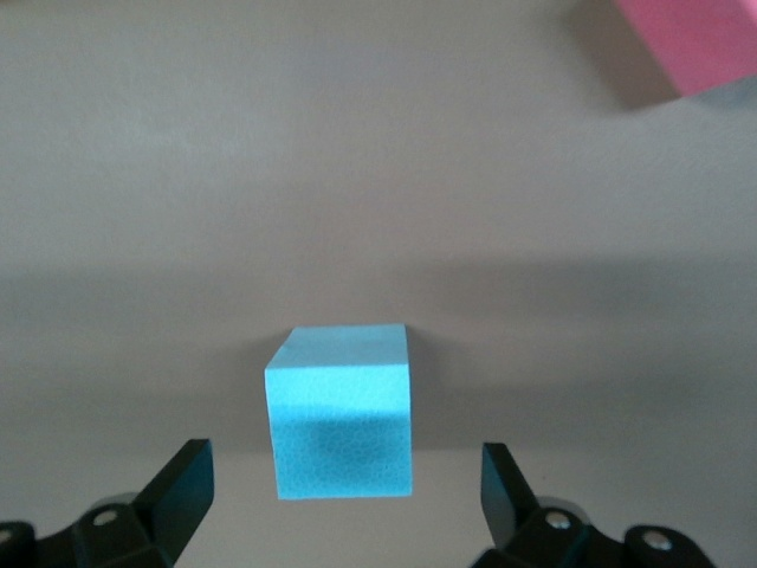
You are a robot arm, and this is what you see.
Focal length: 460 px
Find the distance between the blue block and the camera. [mm] Roughly is fine. Reply in plain English. From the viewpoint of this photo, the blue block is 183 millimeters away.
I'd like to know the vertical offset, gripper frame, from my fingers' line to the blue block. [mm] Roughly is fine. Reply in plain English. The TCP, moving up or down in the tool frame to center on the blue block, needs to go 19 millimeters up.
How far is the blue block laterally from where the fingertips are (mm)? Roughly is fine. Reply in plain English. Relative to the jaws, the side-to-side position of the blue block is 6 millimeters left.
